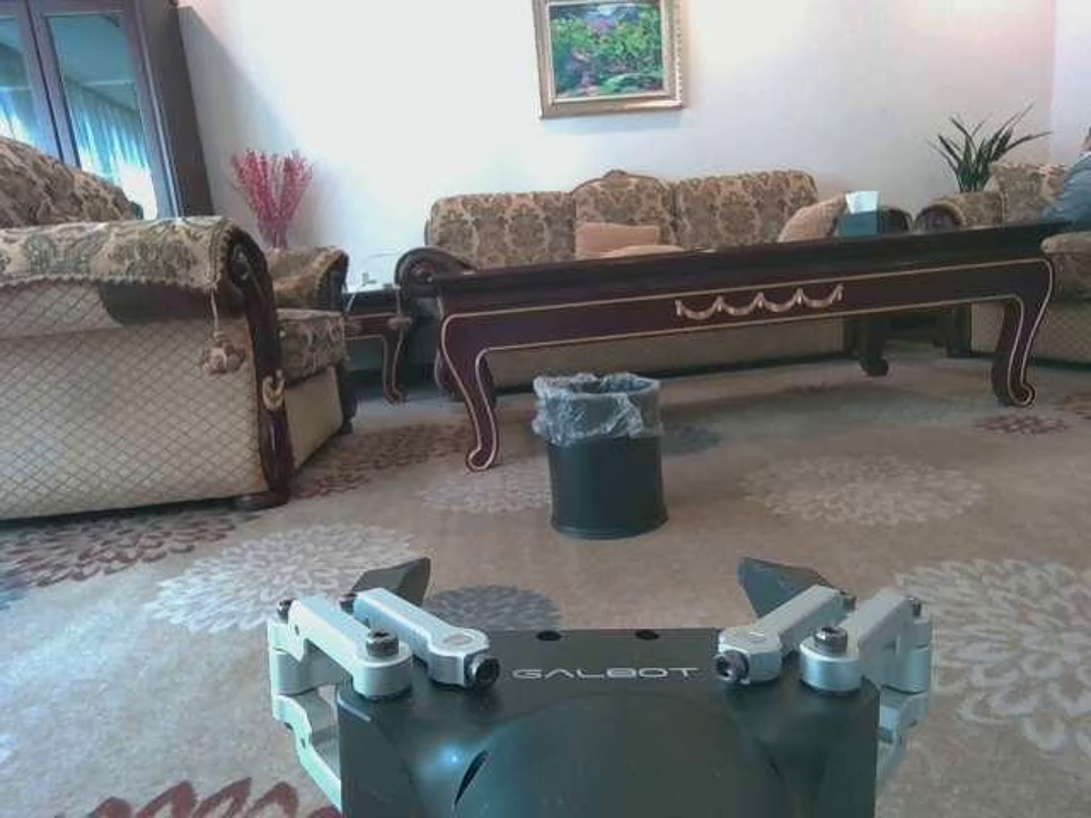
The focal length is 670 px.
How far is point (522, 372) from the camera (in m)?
2.92
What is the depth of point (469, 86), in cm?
358.8
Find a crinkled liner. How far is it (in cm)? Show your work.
Position in the image: (582, 408)
Edge pixels: (538, 412), (657, 403)
Span in pixels = sqrt((657 - 538)^2 + (412 - 403)^2) = 119 px
Real span ≈ 21.2 cm
Distance from the camera = focal length * real span / span in pixels = 670 * 21.2 / 119 = 119.4 cm
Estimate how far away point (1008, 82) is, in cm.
382.2
